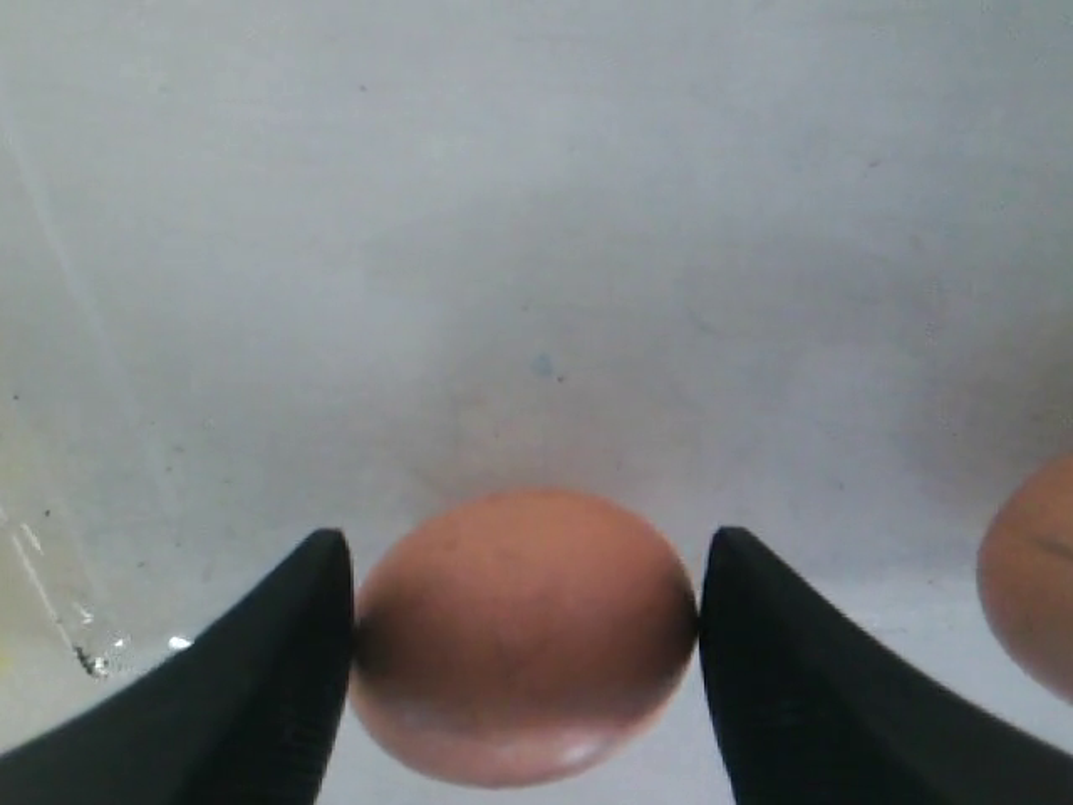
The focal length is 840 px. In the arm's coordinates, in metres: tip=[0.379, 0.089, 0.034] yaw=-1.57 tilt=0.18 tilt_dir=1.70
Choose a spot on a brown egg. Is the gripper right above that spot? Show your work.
Brown egg: at (527, 628)
Spot straight below the gripper: (534, 606)
Offset right in the image ≈ 0.001 m
Offset up in the image ≈ 0.004 m
Image right, in the arm's axes = (cos(yaw), sin(yaw)) = (cos(-1.57), sin(-1.57)) = (0.001, -1.000)
Image up, in the arm's axes = (-sin(yaw), cos(yaw)) = (1.000, 0.001)
Move = offset right × image right + offset up × image up = 0.001 × (0.001, -1.000) + 0.004 × (1.000, 0.001) = (0.004, -0.001) m
Goal = tip + move = (0.379, 0.089) + (0.004, -0.001) = (0.383, 0.088) m
Distance to move = √(0.004² + (-0.001)²) = 0.004 m
Lined up (within 0.02 m)? 0.004 < 0.02, so yes
